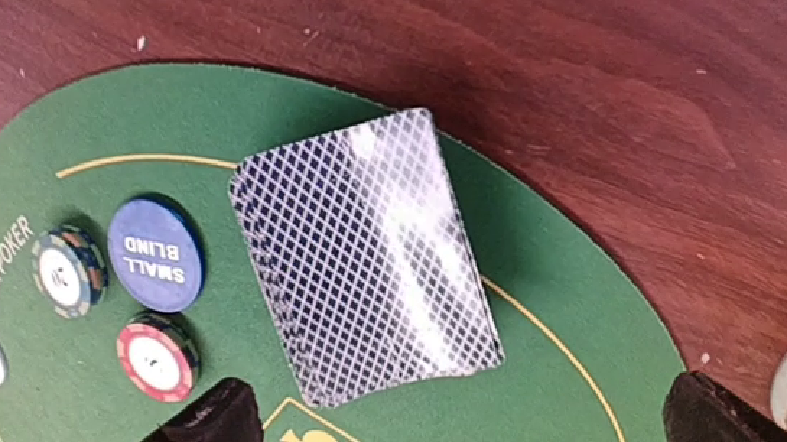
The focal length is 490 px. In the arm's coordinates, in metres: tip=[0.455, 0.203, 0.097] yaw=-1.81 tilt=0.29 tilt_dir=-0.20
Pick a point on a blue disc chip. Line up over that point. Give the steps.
Blue disc chip: pixel (155, 253)
Going straight down, the gripper lands at: (464, 312)
Gap right in the image ~ -0.123 m
Gap up in the image ~ 0.007 m
Image right, in the arm's axes = (cos(yaw), sin(yaw)) = (cos(-1.81), sin(-1.81)) = (-0.237, -0.972)
Image up, in the arm's axes = (-sin(yaw), cos(yaw)) = (0.972, -0.237)
Move = gap right * image right + gap up * image up = -0.123 * (-0.237, -0.972) + 0.007 * (0.972, -0.237) = (0.036, 0.118) m
Target = tip + move = (0.455, 0.203) + (0.036, 0.118) = (0.491, 0.321) m
Distance to move = sqrt(0.036**2 + 0.118**2) = 0.123 m
Lined up already (within 0.02 m)? 0.123 >= 0.02, so no
